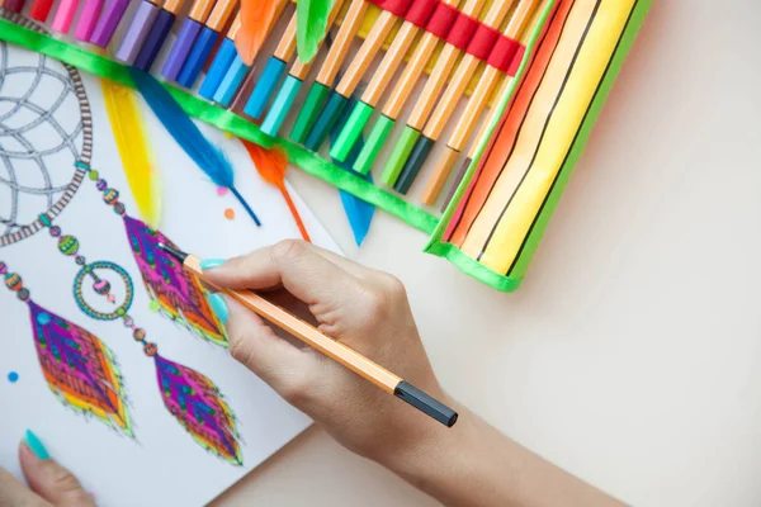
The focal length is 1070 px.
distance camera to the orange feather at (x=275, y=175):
545 mm
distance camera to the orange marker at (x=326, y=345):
477 mm
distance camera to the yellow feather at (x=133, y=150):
538 mm
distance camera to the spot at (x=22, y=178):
532 mm
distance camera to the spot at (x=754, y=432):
579 mm
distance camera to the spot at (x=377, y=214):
556 mm
